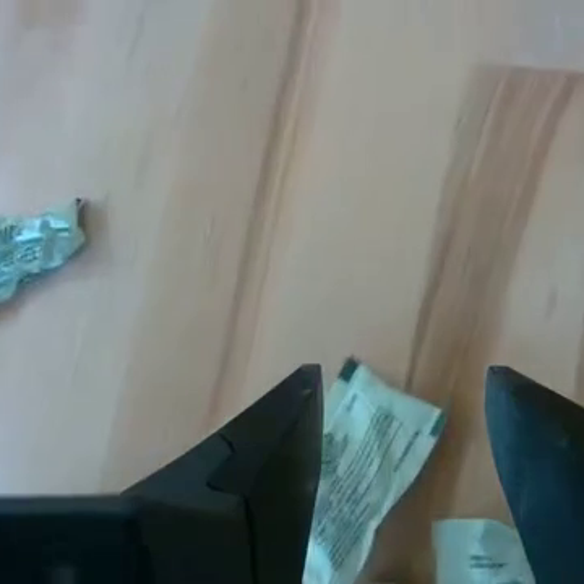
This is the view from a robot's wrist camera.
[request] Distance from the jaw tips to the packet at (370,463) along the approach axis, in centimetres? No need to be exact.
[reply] 2 cm.
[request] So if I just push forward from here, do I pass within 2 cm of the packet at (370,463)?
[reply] No.
